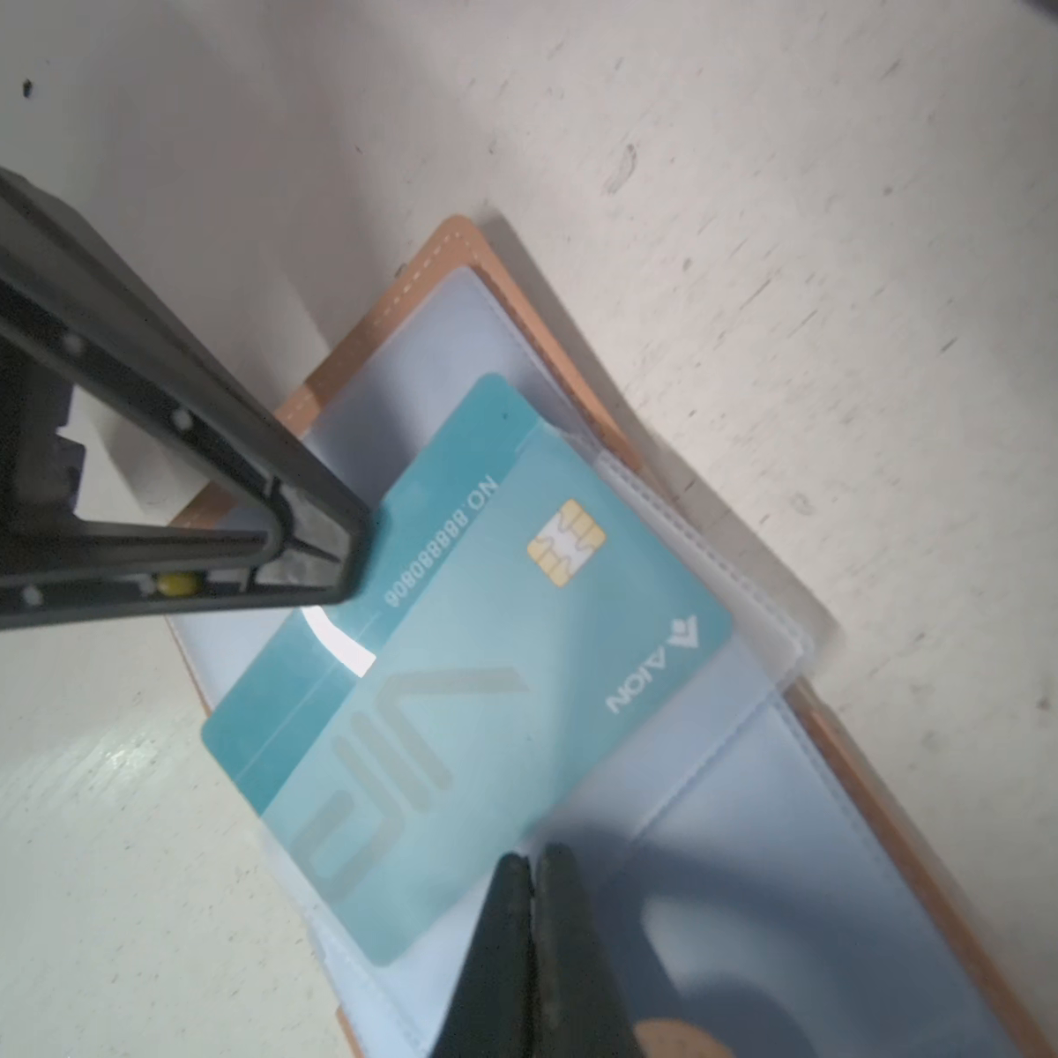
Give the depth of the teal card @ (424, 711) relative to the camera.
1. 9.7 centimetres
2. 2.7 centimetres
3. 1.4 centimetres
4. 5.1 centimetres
1
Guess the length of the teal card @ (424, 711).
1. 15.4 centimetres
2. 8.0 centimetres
2
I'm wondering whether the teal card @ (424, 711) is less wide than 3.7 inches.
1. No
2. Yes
2
